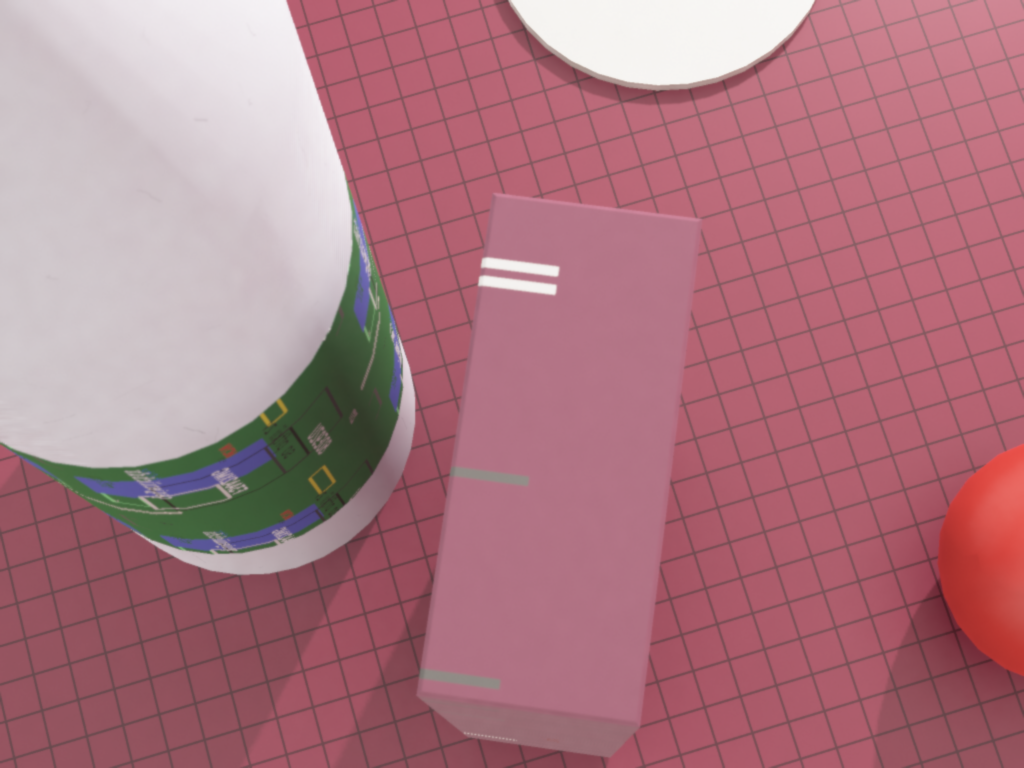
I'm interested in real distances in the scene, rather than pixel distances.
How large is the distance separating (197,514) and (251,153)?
145 mm

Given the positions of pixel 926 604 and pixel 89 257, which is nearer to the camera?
pixel 89 257

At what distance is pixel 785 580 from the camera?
479 millimetres

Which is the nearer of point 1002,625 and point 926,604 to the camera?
point 1002,625

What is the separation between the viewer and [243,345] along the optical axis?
0.30 m

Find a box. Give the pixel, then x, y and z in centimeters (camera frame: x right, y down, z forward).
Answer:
(561,475), at (0.8, 1.5, 30.7)

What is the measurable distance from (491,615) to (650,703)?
0.18 m

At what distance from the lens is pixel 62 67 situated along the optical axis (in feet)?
0.75

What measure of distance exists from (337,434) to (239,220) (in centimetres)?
13.4

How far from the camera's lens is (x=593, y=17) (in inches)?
20.19

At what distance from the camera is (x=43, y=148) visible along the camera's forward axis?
0.23 metres

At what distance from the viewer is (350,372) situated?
370 mm

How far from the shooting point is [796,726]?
47.0 centimetres

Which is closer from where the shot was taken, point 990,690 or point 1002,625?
point 1002,625

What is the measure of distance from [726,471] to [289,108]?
248 millimetres

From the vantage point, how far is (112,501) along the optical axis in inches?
14.73

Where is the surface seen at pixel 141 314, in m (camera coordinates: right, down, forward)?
(-0.053, -0.010, 0.257)

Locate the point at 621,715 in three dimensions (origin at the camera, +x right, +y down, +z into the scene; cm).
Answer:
(1.8, 5.4, 29.8)
